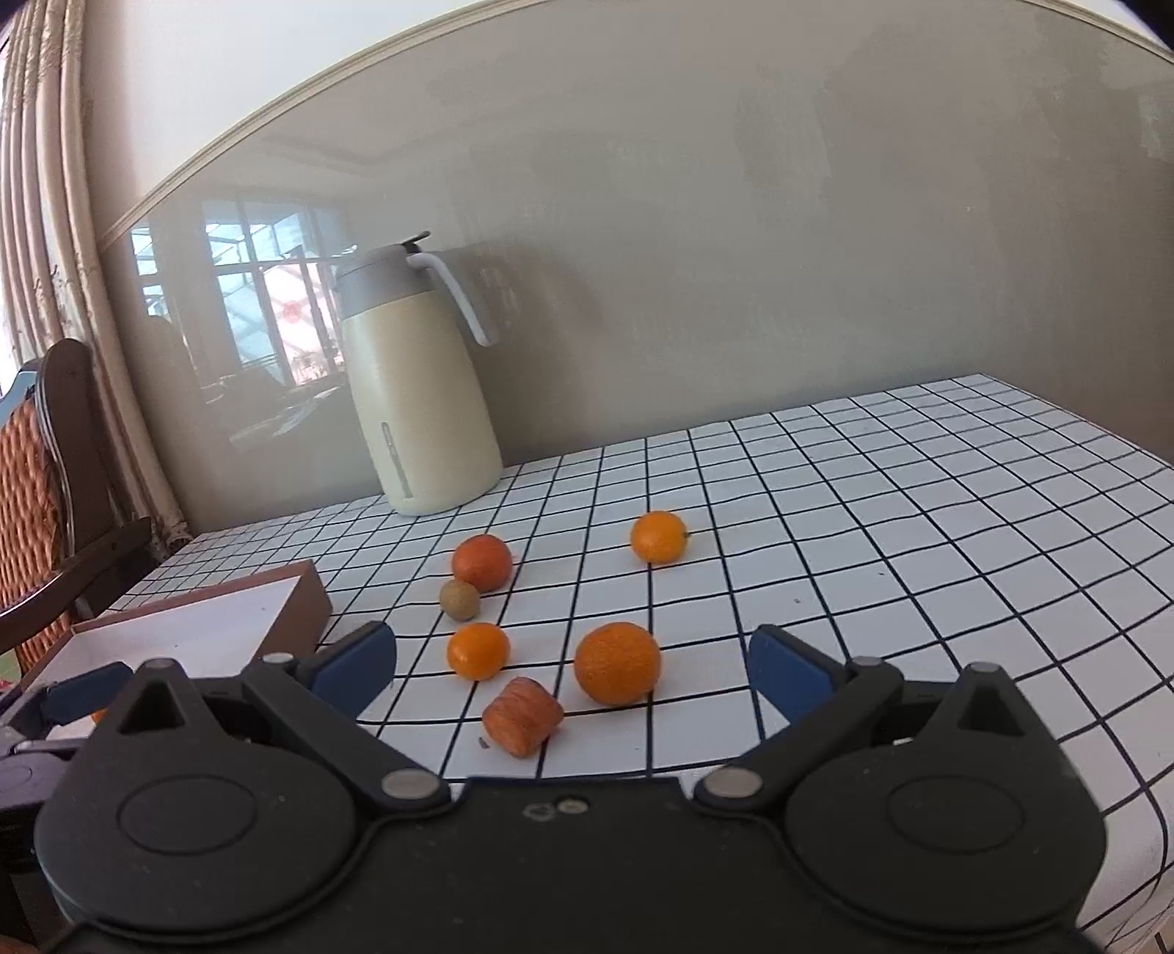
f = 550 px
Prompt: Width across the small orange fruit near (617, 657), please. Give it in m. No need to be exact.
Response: 0.04

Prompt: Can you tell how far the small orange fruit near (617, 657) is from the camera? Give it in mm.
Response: 230

